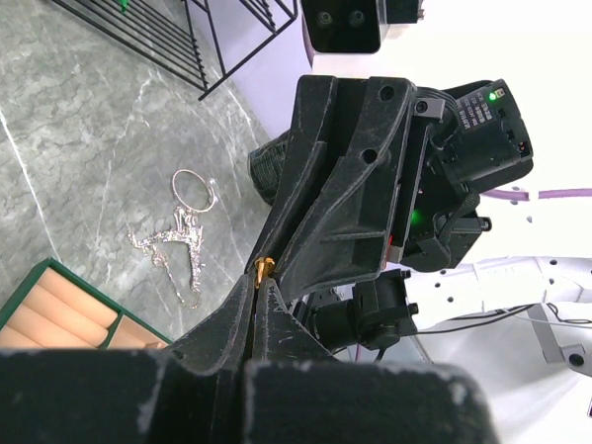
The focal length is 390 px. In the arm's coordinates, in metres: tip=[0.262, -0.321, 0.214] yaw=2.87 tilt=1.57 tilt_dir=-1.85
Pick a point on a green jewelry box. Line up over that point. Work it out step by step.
Green jewelry box: at (127, 331)
Where the gripper would land: (25, 387)
Error right in the picture ≈ 0.054 m
Error up in the picture ≈ 0.057 m
Picture right, in the arm's axes = (cos(yaw), sin(yaw)) = (cos(2.87), sin(2.87)) = (-0.963, 0.268)
Picture up, in the arm's axes = (-sin(yaw), cos(yaw)) = (-0.268, -0.963)
Move = error right * picture right + error up * picture up = 0.054 * (-0.963, 0.268) + 0.057 * (-0.268, -0.963) = (-0.067, -0.040) m
New position = tip + move = (0.262, -0.321) + (-0.067, -0.040) = (0.195, -0.361) m
Length of the move = sqrt((-0.067)^2 + (-0.040)^2) = 0.078 m
Lined up to begin with (within 0.02 m)? 0.078 >= 0.02, so no
